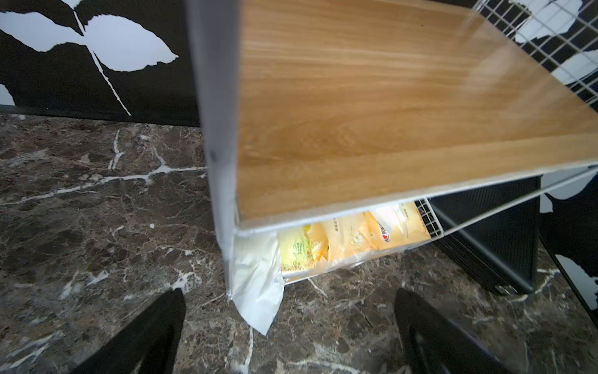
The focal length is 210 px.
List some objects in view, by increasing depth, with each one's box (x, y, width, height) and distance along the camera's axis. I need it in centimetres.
yellow food packet: [278, 226, 36, 45]; 24.0 cm
yellow food packet: [322, 213, 54, 48]; 26.7 cm
yellow food packet: [365, 202, 65, 48]; 29.5 cm

